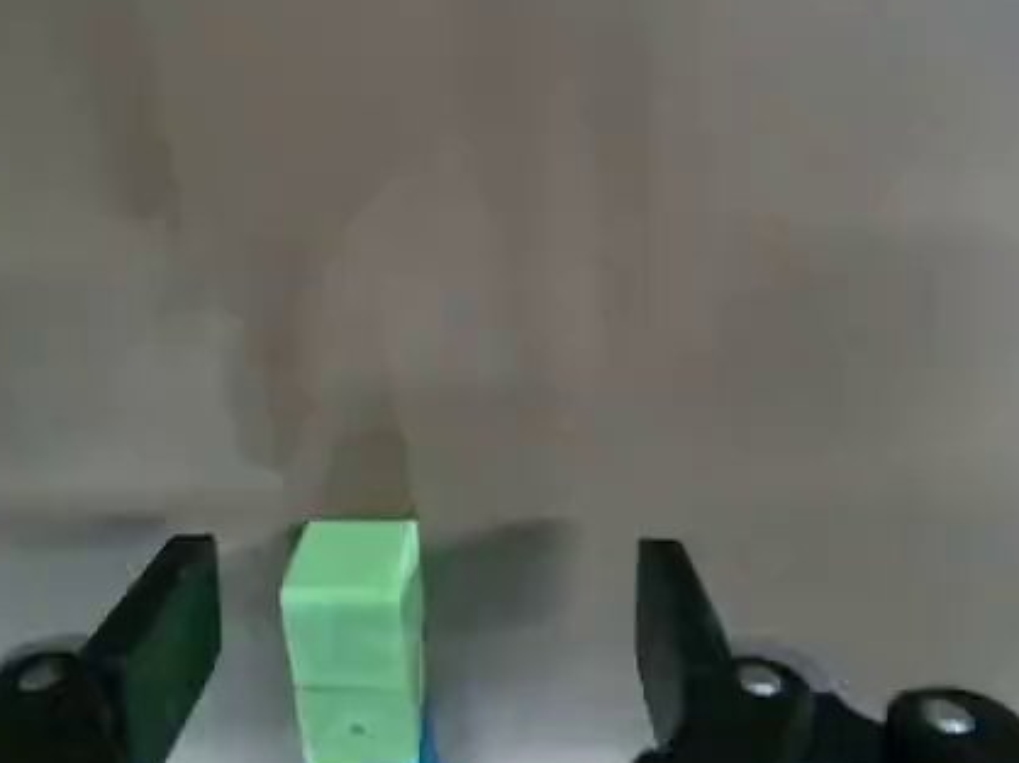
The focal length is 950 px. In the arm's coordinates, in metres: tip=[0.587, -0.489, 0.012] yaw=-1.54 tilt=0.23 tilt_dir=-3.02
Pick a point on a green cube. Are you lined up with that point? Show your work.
Green cube: at (352, 600)
Going straight down, the gripper lands at: (432, 564)
Offset right in the picture ≈ -0.011 m
Offset up in the picture ≈ 0.004 m
Picture right, in the arm's axes = (cos(yaw), sin(yaw)) = (cos(-1.54), sin(-1.54)) = (0.031, -1.000)
Picture up, in the arm's axes = (-sin(yaw), cos(yaw)) = (1.000, 0.031)
Move = offset right × picture right + offset up × picture up = -0.011 × (0.031, -1.000) + 0.004 × (1.000, 0.031) = (0.004, 0.011) m
Goal = tip + move = (0.587, -0.489) + (0.004, 0.011) = (0.591, -0.478) m
Distance to move = √(0.004² + 0.011²) = 0.012 m
Lined up (within 0.02 m)? 0.012 < 0.02, so yes
